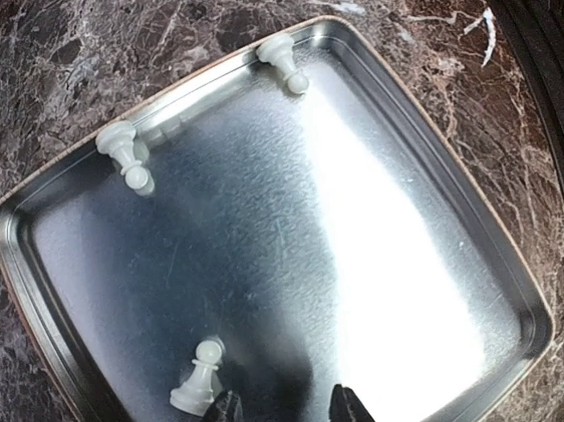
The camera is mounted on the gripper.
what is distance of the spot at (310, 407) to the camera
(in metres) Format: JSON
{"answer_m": 0.107}
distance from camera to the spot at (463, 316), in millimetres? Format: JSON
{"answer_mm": 118}
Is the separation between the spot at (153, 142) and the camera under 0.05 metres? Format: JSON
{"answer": false}
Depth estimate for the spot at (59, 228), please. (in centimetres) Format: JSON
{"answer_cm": 11.4}
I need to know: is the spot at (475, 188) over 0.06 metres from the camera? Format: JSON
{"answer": true}
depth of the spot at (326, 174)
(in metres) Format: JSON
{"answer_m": 0.127}
